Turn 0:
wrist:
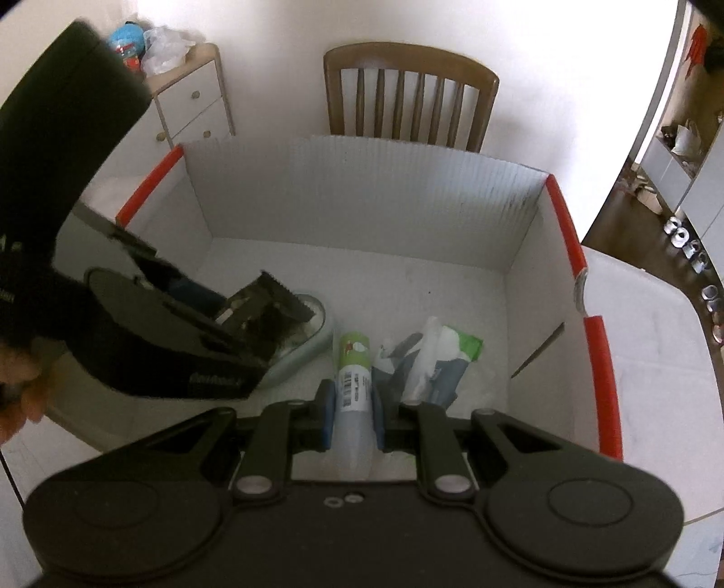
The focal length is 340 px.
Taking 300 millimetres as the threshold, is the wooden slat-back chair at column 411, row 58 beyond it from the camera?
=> yes
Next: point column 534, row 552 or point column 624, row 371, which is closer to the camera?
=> point column 534, row 552
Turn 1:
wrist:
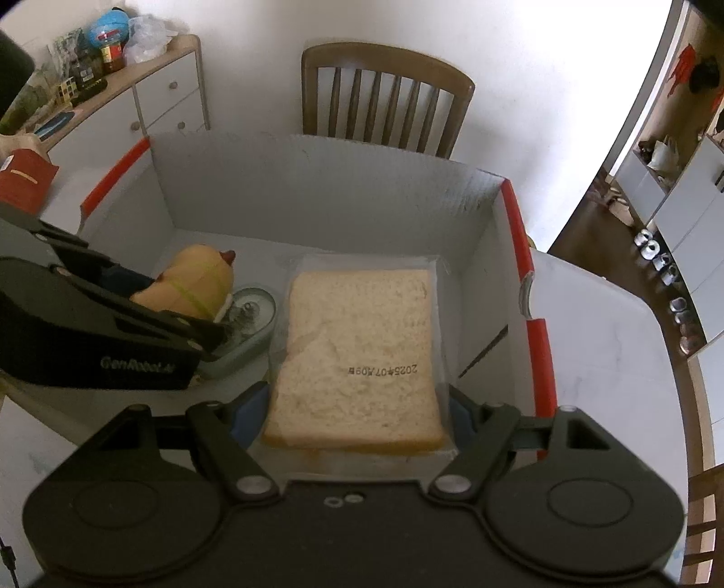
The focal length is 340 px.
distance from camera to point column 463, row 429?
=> 104 millimetres
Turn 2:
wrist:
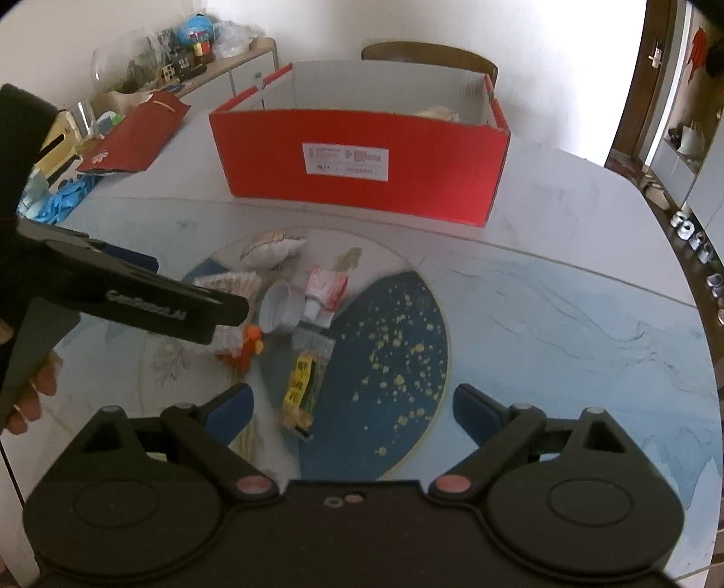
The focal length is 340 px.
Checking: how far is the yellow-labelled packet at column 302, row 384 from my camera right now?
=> 200 millimetres
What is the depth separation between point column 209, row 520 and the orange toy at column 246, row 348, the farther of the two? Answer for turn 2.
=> 182 millimetres
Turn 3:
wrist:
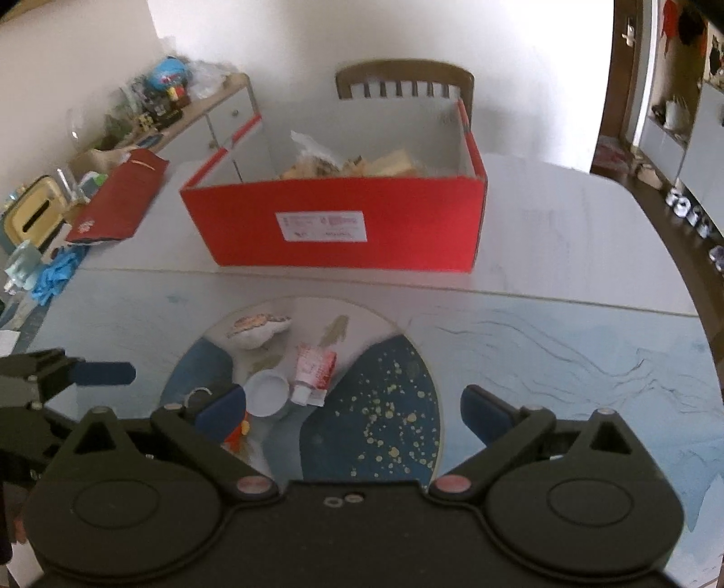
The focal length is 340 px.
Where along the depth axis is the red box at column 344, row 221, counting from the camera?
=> 280 millimetres
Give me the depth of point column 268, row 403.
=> 251 millimetres
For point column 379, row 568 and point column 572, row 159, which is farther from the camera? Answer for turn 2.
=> point column 572, row 159
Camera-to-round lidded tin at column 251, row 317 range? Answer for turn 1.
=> 228 millimetres
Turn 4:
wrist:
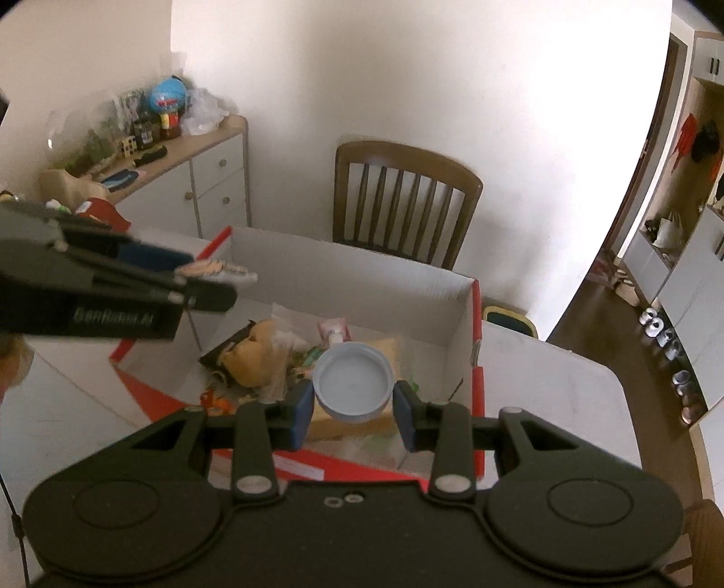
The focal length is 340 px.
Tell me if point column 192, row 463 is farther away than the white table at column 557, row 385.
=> no
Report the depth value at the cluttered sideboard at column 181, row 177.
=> 752 millimetres
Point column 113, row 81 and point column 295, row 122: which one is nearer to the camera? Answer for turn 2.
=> point column 295, row 122
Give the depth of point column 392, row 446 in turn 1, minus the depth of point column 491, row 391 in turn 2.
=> -96 millimetres
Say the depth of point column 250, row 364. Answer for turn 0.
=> 131 millimetres
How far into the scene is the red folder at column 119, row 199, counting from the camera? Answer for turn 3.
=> 468 millimetres
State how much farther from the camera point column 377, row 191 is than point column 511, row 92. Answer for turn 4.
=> 303 millimetres
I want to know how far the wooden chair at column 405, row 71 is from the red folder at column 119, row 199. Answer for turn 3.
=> 900 millimetres
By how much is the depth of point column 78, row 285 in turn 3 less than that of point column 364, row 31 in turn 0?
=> 247 millimetres
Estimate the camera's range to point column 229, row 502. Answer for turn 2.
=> 52 millimetres
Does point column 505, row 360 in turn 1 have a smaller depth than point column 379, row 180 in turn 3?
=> yes
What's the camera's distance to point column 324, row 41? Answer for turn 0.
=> 683 millimetres
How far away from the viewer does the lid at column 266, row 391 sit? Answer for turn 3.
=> 257 millimetres
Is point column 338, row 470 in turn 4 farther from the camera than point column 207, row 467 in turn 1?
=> yes
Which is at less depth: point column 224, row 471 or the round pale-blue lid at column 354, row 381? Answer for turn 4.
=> the round pale-blue lid at column 354, row 381
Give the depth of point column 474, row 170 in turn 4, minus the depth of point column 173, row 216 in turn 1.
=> 644 millimetres
